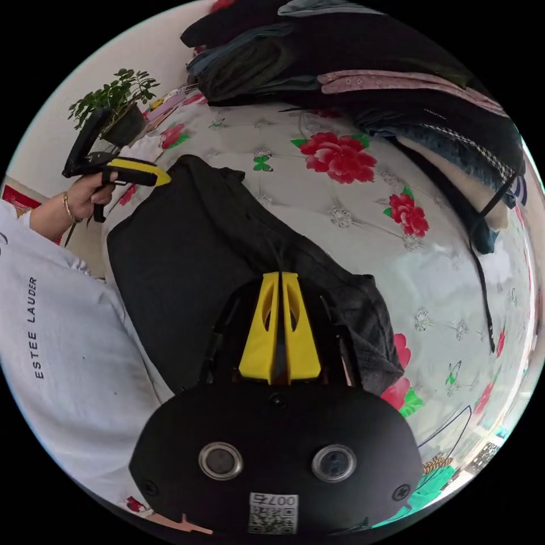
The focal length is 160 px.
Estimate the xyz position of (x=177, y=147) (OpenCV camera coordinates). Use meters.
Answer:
(-0.239, -0.324, 0.274)

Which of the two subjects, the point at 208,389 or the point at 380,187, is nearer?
the point at 208,389

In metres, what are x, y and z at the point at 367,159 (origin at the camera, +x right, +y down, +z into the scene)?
(0.160, -0.200, 0.197)

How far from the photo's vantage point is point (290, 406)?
1.67 inches

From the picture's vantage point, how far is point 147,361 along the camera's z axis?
0.637 feet

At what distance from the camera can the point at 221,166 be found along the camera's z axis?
23.6 cm

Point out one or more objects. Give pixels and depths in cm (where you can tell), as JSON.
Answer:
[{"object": "shirt", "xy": [187, 255]}, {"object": "potted plant", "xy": [122, 107]}, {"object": "bed", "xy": [295, 193], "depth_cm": 20.6}]

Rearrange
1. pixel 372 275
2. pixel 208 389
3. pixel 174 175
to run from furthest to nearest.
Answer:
pixel 174 175 > pixel 372 275 > pixel 208 389

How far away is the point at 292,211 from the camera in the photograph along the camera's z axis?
202mm

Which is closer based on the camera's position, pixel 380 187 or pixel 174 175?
pixel 380 187

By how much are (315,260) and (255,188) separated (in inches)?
5.71

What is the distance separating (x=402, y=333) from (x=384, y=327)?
4.1 centimetres

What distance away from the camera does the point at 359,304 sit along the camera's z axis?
15.9 centimetres

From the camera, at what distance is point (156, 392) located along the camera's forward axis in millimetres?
184

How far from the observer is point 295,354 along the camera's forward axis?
0.211 feet

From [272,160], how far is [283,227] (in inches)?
5.49

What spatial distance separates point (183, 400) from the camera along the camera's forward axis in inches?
1.66
